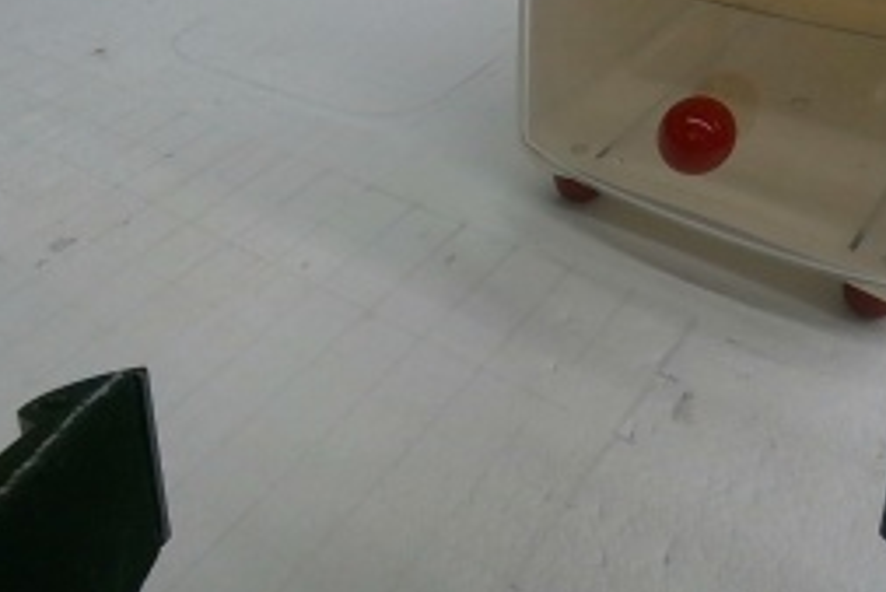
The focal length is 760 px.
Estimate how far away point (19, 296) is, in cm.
22.8
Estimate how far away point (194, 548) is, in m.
0.17
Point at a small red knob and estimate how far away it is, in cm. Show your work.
Position in the image: (695, 127)
Endpoints: (696, 96), (696, 173)
Span in pixels = 173 - 96 = 77 px
Real span ≈ 1.7 cm
Distance = focal length × real span / span in pixels = 760 × 1.7 / 77 = 16.8 cm
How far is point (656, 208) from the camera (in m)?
0.20
